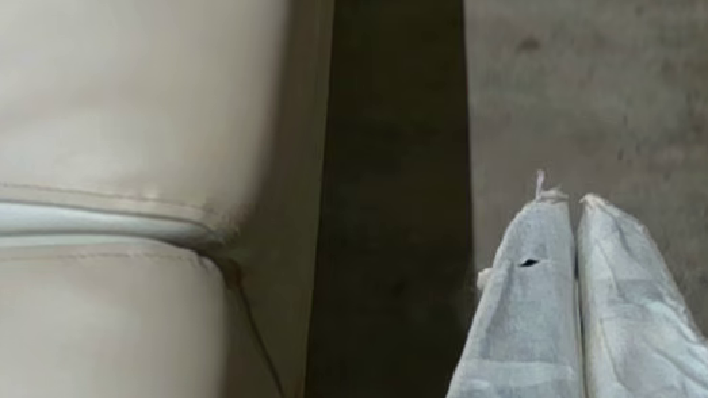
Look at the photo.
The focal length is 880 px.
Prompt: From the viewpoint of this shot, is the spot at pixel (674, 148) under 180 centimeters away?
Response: yes

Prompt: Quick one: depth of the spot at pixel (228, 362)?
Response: 34.4 centimeters

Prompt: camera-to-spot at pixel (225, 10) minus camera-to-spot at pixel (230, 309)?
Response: 6.4 centimeters

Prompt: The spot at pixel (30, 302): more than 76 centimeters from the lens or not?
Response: no

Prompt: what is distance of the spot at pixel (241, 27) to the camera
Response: 42.0 centimeters

